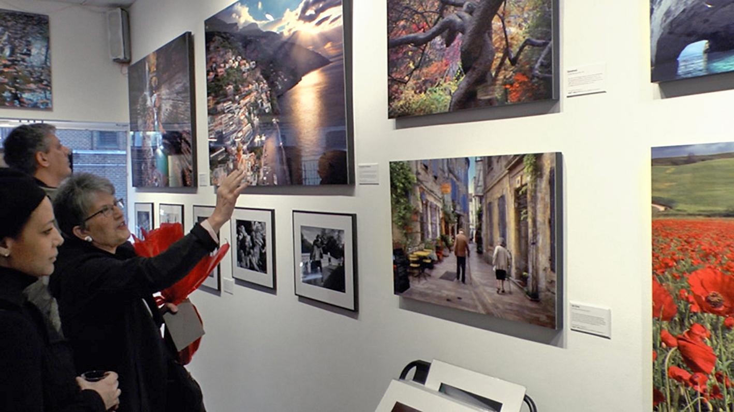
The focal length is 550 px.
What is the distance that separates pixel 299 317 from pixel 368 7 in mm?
1622

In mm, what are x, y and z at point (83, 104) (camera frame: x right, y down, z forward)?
(-2607, -936, 5059)

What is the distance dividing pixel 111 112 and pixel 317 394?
3.69 metres

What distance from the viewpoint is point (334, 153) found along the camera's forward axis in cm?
259

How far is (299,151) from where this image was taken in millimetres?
2834

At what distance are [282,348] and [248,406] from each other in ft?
2.17

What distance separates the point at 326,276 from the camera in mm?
2709

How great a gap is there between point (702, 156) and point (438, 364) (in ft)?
3.72

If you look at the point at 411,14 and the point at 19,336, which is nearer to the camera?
the point at 19,336

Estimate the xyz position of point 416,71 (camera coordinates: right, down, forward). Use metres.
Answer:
(0.19, -0.52, 2.11)

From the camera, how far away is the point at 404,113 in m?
2.18

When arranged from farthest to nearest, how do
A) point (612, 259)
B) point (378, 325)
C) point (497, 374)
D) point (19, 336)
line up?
point (378, 325) > point (497, 374) > point (612, 259) > point (19, 336)

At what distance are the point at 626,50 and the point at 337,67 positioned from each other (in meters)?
1.35

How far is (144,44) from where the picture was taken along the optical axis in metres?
4.78

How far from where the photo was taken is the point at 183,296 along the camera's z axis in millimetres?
2596

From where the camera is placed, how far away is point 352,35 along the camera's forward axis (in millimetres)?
2492

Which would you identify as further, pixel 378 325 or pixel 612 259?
pixel 378 325

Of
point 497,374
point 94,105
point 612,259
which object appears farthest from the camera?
point 94,105

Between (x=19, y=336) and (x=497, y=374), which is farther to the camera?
(x=497, y=374)

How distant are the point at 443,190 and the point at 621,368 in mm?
828

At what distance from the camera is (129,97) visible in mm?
4957

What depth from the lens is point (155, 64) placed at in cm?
440

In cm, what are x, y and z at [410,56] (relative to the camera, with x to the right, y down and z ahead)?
(17, -58, 213)
